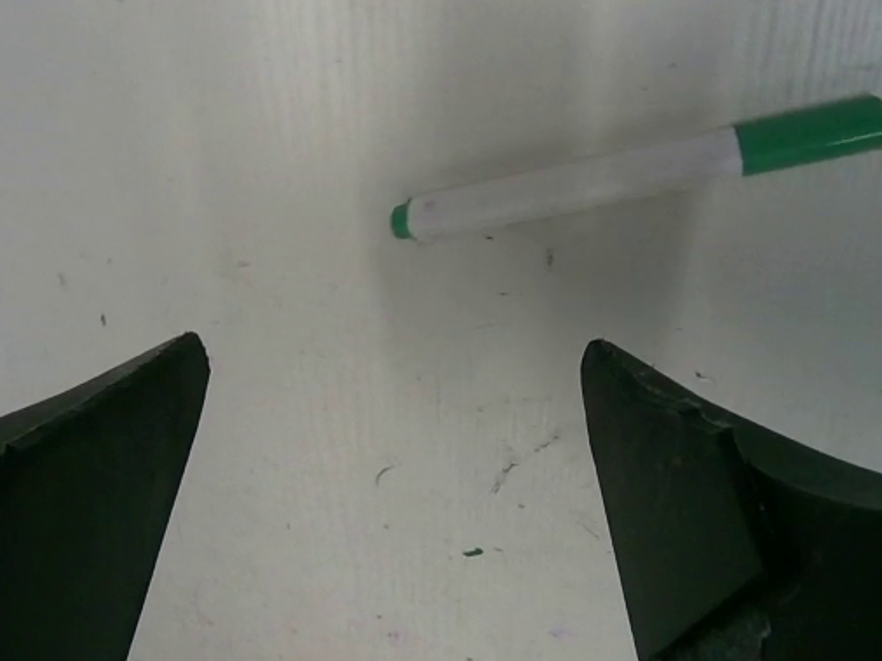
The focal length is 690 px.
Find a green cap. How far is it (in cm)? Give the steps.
Location: (853, 124)
Edge pixels: (808, 108), (819, 160)
Apparent size = √((819 − 808)² + (160 − 108)²) = 53 px
True size ≈ 1.2 cm
Depth = focal length × true size ÷ apparent size = 690 × 1.2 ÷ 53 = 15.6 cm
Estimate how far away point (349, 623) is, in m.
0.296
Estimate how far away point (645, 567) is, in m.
0.112
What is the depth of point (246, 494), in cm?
28.1
